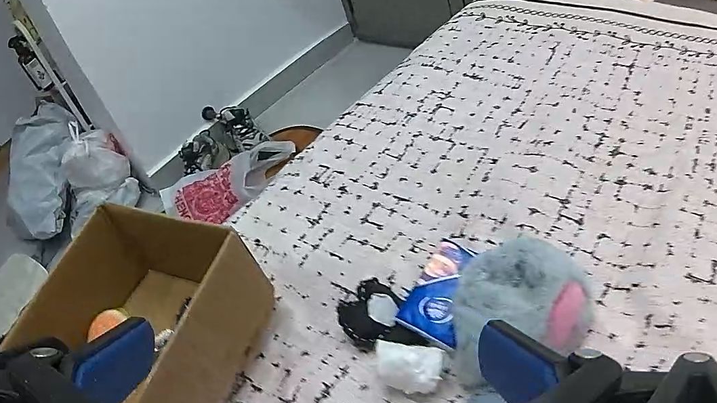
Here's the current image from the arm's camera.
Before I do anything, I need to know how wide the white wad at pixel (408, 364) is. Answer in centimeters. Tell me briefly. Around 4.3 centimetres, I'd say.
Where along the depth axis is the white wad at pixel (408, 364), counting from the camera? Answer in centimeters. Tell me briefly. Roughly 30.2 centimetres.
Tell me how far it is between the pink ear at pixel (568, 305) and the white wad at pixel (408, 364). Answer in centimeters. Tell me briefly. About 10.6 centimetres, straight-line.
Tell me how far into the scene the pink ear at pixel (568, 305) sits, measured from the camera. Answer in centimeters. Answer in a sentence. The pink ear at pixel (568, 305) sits about 27.2 centimetres away.
